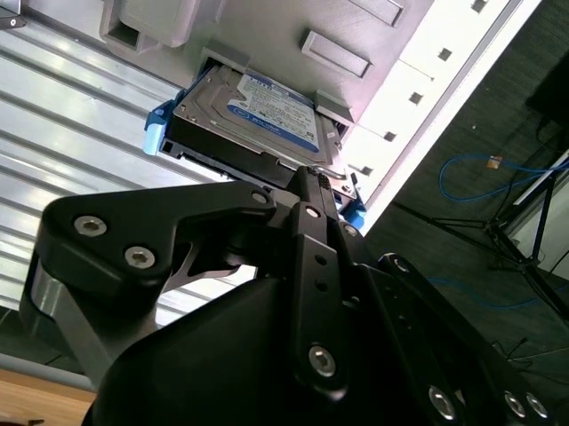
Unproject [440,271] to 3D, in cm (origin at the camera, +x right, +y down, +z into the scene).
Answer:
(65.9, 25.4, 147.2)

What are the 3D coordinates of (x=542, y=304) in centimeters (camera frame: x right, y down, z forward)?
(116.1, 42.2, 155.8)

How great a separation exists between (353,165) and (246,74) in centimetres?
13.9

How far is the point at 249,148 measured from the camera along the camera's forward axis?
17.0 centimetres

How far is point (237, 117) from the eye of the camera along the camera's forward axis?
0.187 meters

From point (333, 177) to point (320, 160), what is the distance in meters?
0.014

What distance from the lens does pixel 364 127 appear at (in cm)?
32.2

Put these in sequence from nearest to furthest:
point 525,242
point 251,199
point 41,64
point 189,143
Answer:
point 251,199, point 189,143, point 41,64, point 525,242

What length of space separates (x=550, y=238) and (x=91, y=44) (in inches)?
58.58

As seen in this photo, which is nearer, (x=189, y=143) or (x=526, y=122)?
(x=189, y=143)

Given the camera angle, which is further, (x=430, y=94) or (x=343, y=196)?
(x=430, y=94)

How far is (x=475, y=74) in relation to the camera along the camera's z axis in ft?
0.967

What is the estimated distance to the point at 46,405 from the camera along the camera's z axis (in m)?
0.799

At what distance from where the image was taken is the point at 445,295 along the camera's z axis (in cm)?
155.0

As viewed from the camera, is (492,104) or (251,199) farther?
(492,104)

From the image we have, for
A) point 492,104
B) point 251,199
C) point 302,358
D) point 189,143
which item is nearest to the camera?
point 302,358

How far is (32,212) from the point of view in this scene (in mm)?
379

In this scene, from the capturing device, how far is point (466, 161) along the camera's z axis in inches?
48.22

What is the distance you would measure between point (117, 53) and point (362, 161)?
23.4cm

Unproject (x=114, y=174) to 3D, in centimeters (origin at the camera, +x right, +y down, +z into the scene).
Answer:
(-17.1, -3.7, 35.2)

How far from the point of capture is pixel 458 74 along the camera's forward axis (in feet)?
0.970

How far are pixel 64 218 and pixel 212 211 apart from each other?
36mm

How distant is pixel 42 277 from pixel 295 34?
0.259 m
